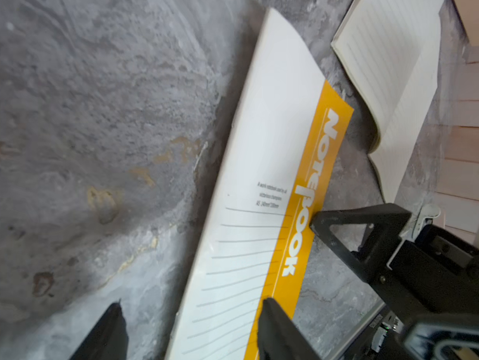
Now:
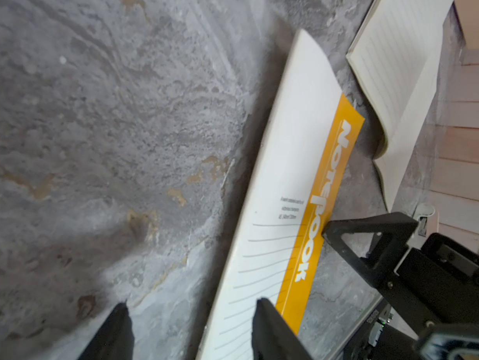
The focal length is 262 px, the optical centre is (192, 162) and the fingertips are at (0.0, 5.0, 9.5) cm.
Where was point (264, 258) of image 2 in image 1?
[241, 245]
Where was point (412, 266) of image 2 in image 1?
[405, 259]
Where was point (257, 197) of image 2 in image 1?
[230, 180]
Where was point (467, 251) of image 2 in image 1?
[462, 242]
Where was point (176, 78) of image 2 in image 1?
[138, 53]
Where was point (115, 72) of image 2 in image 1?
[69, 42]
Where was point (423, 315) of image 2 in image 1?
[414, 309]
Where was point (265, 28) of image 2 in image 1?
[236, 9]
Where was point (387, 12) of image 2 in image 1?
out of view
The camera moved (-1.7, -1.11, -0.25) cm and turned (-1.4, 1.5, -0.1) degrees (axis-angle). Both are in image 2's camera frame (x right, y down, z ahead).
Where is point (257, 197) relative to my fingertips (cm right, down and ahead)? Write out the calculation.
Match in image 1: (230, 180)
Lens distortion: small
With the camera's turn undone = (230, 180) rotated by (1.4, -1.5, 0.1) degrees = (223, 174)
Disparity in x = 223 - 257 = -34 px
Pixels from centre = 223 - 192 = 31 px
Depth = (focal length × move right - pixels from centre × move ahead) / disparity = (262 × (-1.7) - 31 × (-0.25)) / (-34) = (-445.4 - (-7.75)) / (-34) = -437.65 / (-34) = 12.9 cm
Right of the camera = (x - centre x) × depth / focal length = (257 - 192) × 12.9 / 262 = 3.2 cm
Down from the camera = (y - centre y) × depth / focal length = (197 - 162) × 12.9 / 262 = 1.7 cm
From the fingertips = (right, down, depth) - fingertips = (3.2, 1.7, 12.9) - (0.0, 5.0, 9.5) = (3.2, -3.3, 3.4) cm
Between the fingers? no
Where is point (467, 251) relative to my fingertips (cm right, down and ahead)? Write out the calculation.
Match in image 1: (462, 242)
Lens distortion: small
With the camera's turn undone = (462, 242) rotated by (1.4, -1.5, 0.1) degrees = (446, 234)
Disparity in x = 446 - 467 = -21 px
Pixels from centre = 446 - 192 = 254 px
Depth = (focal length × move right - pixels from centre × move ahead) / disparity = (262 × (-1.7) - 254 × (-0.25)) / (-21) = (-445.4 - (-63.5)) / (-21) = -381.9 / (-21) = 18.2 cm
Right of the camera ≈ 19.2 cm
Down from the camera ≈ 5.8 cm
From the fingertips = (right, down, depth) - fingertips = (19.2, 5.8, 18.2) - (0.0, 5.0, 9.5) = (19.2, 0.8, 8.7) cm
Between the fingers? no
